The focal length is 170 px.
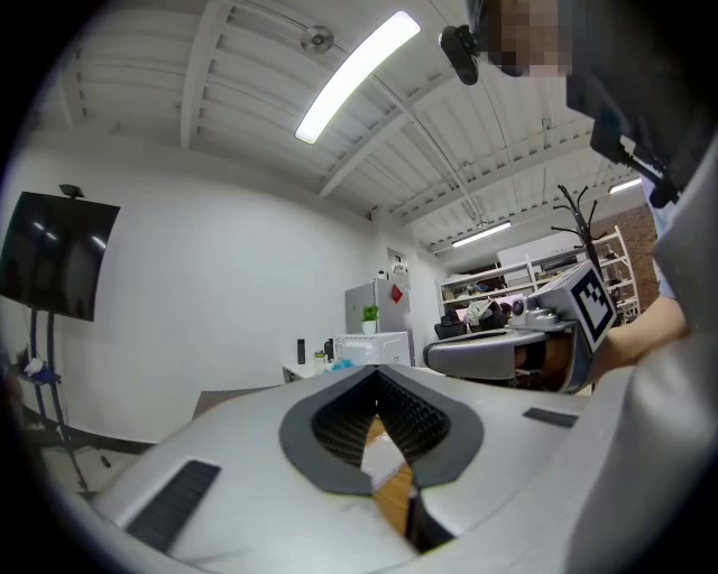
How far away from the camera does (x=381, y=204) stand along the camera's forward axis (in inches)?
96.14

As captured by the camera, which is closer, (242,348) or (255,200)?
(242,348)

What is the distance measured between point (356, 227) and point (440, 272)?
250.5 cm

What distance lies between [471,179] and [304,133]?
7.066 ft

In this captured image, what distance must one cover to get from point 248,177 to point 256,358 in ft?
5.543

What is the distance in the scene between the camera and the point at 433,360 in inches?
5.96

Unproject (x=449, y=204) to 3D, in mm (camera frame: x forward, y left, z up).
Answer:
(2210, -1172, 1135)

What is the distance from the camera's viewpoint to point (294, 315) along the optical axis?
4.699ft

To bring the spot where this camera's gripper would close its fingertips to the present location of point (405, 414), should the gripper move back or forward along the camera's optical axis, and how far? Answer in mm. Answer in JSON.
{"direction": "back", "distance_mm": 32}

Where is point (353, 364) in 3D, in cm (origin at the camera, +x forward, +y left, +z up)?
(88.9, 8.3, -46.5)

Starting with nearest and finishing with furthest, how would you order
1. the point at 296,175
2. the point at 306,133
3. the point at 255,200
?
the point at 306,133 → the point at 255,200 → the point at 296,175

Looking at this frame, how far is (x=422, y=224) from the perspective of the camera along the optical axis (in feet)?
9.834

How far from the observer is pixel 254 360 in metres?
1.107

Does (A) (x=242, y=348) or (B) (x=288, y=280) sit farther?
(B) (x=288, y=280)

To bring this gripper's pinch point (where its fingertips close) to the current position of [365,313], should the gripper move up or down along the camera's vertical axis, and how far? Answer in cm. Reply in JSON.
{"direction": "down", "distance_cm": 14.9}

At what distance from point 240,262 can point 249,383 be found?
97.1 cm

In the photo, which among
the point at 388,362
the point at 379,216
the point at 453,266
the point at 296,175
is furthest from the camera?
the point at 453,266

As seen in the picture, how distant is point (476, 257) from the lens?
347.3 centimetres

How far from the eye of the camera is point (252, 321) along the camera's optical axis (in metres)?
1.175

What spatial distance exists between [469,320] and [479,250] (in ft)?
8.374

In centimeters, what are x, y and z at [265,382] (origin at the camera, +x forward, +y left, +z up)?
(111.4, 83.0, -81.1)

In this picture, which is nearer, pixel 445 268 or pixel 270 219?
pixel 270 219

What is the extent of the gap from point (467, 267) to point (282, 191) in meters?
4.300

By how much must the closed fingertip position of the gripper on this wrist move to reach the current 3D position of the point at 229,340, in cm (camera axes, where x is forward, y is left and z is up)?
(90.9, 105.2, -38.4)

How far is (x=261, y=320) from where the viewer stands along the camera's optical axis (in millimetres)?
1228

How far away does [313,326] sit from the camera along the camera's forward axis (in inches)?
60.44

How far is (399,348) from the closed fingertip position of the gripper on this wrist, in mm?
926
